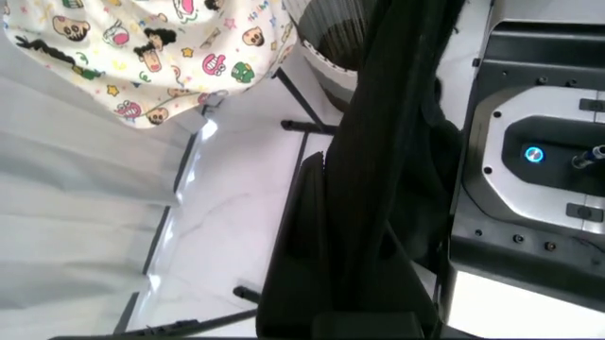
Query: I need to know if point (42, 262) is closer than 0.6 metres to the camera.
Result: Nope
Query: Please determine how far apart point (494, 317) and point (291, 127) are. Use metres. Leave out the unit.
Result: 1.152
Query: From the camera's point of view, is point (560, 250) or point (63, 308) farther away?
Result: point (63, 308)
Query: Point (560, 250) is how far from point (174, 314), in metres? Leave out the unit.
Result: 1.414
